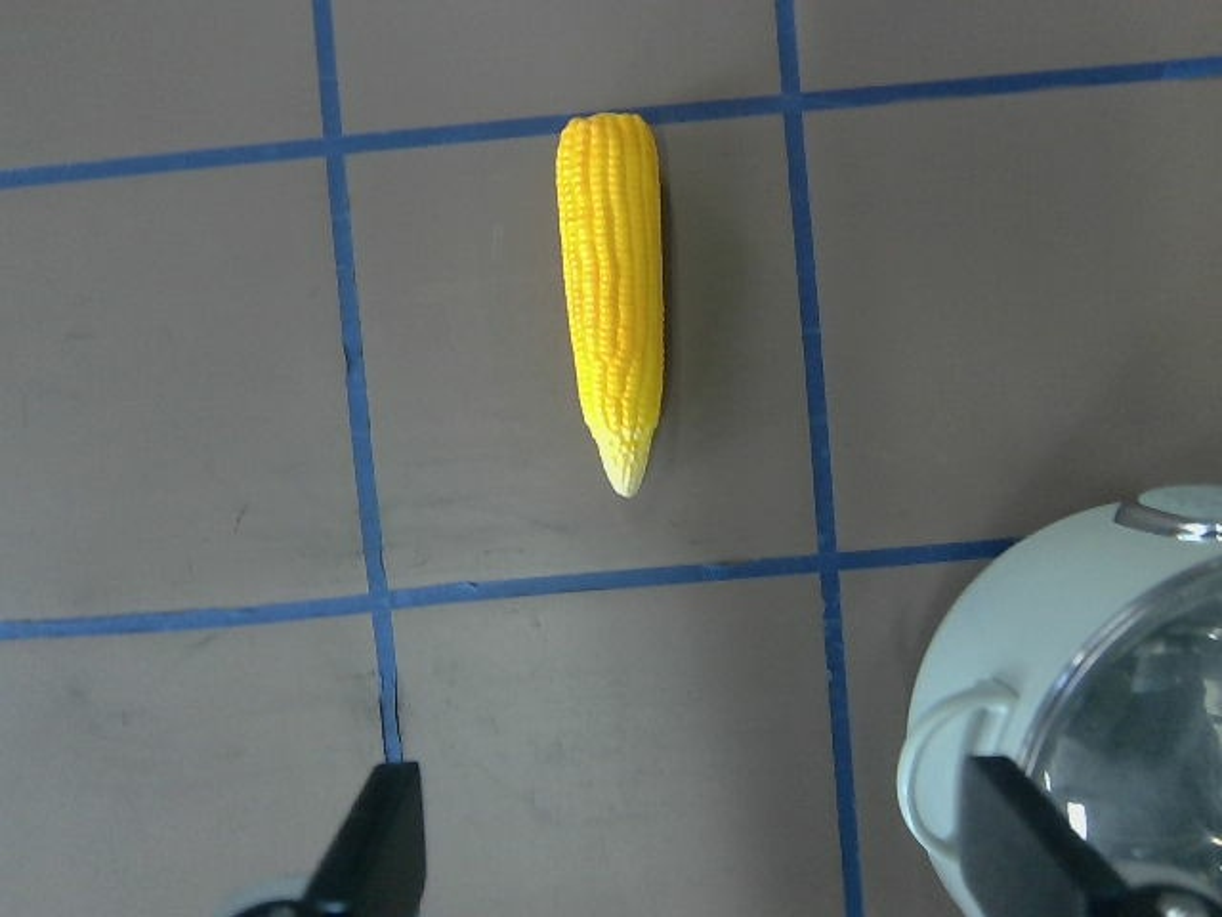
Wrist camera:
In the real world, how wide is the corn @ (x=608, y=195) in millimeters?
Answer: 43 millimetres
Tell me the actual length of the corn @ (x=608, y=195). Report lengths in millimeters.
Answer: 171 millimetres
